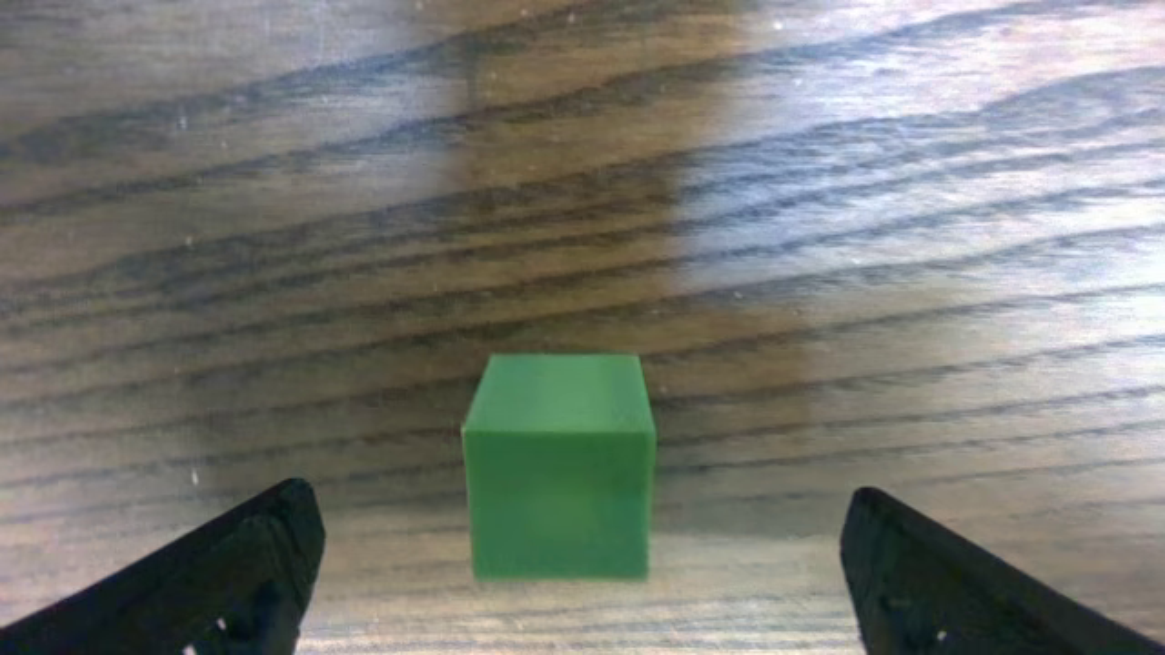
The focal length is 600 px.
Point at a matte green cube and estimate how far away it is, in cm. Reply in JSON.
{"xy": [559, 428], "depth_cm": 7.9}
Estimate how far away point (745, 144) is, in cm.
9.3
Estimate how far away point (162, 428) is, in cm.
10.9
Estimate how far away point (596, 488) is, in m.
0.081
